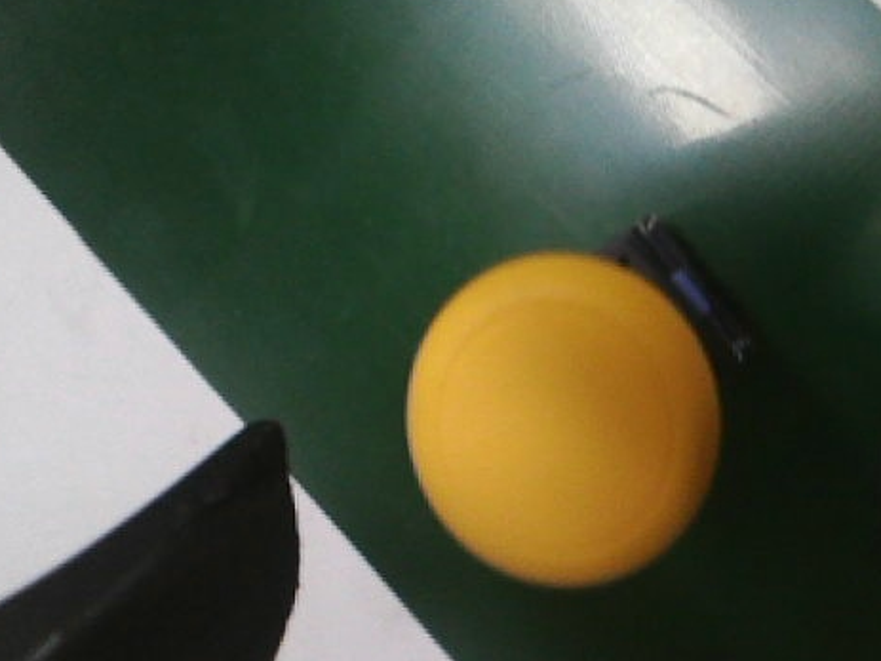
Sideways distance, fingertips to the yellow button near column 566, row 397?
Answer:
To be in line with the yellow button near column 566, row 397, the fingertips should slide 5 mm left.
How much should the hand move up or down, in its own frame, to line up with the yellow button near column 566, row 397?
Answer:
The vertical component of the yellow button near column 566, row 397's offset from the gripper axis, in the wrist image, is 9 mm up.
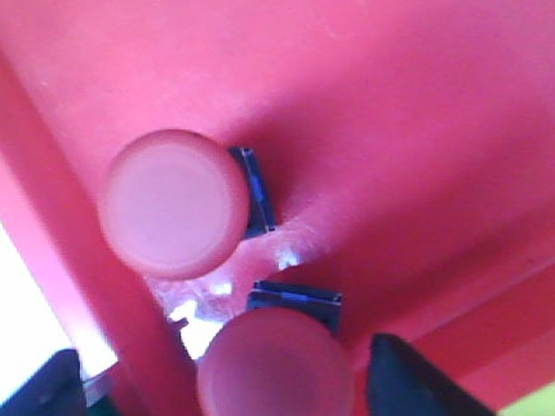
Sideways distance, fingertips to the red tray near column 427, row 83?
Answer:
To be in line with the red tray near column 427, row 83, the fingertips should slide 68 mm right.
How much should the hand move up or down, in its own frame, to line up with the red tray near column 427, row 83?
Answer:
The vertical component of the red tray near column 427, row 83's offset from the gripper axis, in the wrist image, is 37 mm up.
